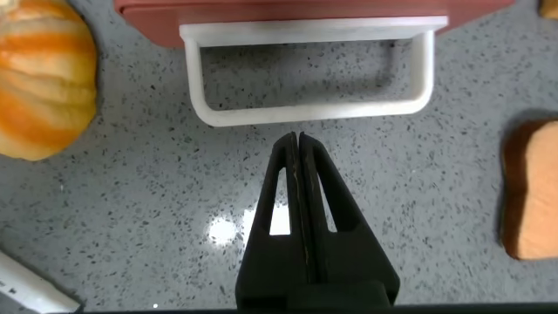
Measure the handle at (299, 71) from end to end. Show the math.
Real size: about 14.7 cm
Endpoints: (188, 75), (433, 67)
Size in pixels = sqrt((433 - 188)^2 + (75 - 67)^2) = 245 px
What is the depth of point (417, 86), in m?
0.176
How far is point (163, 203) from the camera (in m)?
0.207
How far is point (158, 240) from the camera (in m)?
0.210
